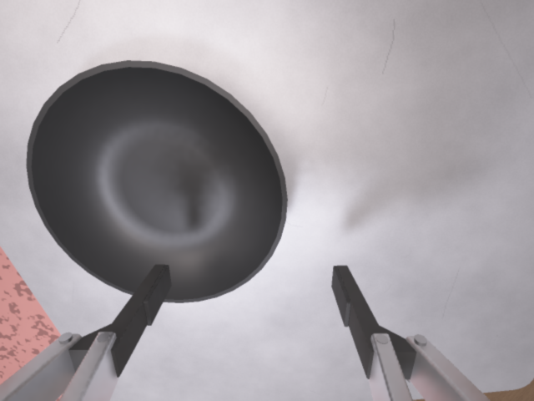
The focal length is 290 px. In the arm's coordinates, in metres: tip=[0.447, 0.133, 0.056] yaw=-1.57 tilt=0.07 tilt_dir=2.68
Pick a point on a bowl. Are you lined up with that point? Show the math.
Bowl: at (157, 180)
Going straight down, the gripper lands at: (254, 251)
Error right in the image ≈ -0.065 m
Error up in the image ≈ 0.043 m
Image right, in the arm's axes = (cos(yaw), sin(yaw)) = (cos(-1.57), sin(-1.57)) = (0.001, -1.000)
Image up, in the arm's axes = (-sin(yaw), cos(yaw)) = (1.000, 0.001)
Move = error right * image right + error up * image up = -0.065 * (0.001, -1.000) + 0.043 * (1.000, 0.001) = (0.043, 0.065) m
Goal = tip + move = (0.447, 0.133) + (0.043, 0.065) = (0.490, 0.198) m
Distance to move = sqrt(0.043^2 + 0.065^2) = 0.078 m
Lined up (within 0.02 m)? 0.078 >= 0.02, so no
